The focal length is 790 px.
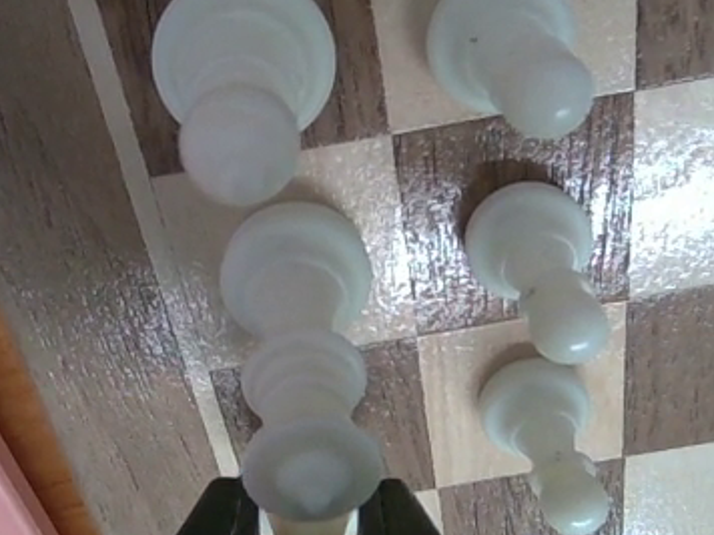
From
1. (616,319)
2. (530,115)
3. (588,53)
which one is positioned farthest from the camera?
(616,319)

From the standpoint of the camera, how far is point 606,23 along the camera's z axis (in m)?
0.090

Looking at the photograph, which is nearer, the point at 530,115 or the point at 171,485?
the point at 530,115

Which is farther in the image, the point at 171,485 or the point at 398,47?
the point at 171,485

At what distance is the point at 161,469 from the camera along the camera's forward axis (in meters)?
0.119

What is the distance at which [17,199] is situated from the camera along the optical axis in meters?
0.094

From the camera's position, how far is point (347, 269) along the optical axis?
96 millimetres

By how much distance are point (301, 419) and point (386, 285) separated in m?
0.038

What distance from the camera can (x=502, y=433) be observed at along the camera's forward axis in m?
0.114

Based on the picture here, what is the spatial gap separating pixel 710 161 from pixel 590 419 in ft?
0.137

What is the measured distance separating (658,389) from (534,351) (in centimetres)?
2.1

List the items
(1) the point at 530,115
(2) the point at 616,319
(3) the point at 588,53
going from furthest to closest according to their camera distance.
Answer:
(2) the point at 616,319 > (3) the point at 588,53 > (1) the point at 530,115

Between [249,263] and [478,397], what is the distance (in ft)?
0.142

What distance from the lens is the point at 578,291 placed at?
0.086 m

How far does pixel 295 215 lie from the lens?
0.095 meters

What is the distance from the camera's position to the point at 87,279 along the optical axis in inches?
3.96

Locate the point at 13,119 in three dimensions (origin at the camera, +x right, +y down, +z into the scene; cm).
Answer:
(-4.0, -1.7, 8.9)

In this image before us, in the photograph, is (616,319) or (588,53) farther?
(616,319)

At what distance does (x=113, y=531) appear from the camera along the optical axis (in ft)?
0.410

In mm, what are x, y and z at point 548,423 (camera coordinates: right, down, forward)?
(26, 21, 108)

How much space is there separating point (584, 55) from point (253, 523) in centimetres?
6.4

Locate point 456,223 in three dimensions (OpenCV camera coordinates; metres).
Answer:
(0.013, -0.006, 0.102)
